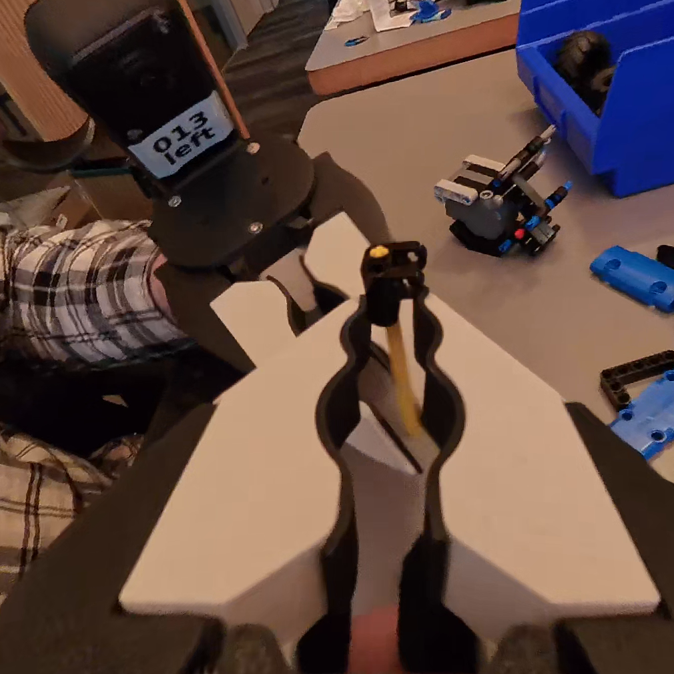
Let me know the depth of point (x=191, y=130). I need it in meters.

0.221

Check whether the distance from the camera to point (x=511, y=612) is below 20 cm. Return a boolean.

true

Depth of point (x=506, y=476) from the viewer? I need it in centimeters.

7.7

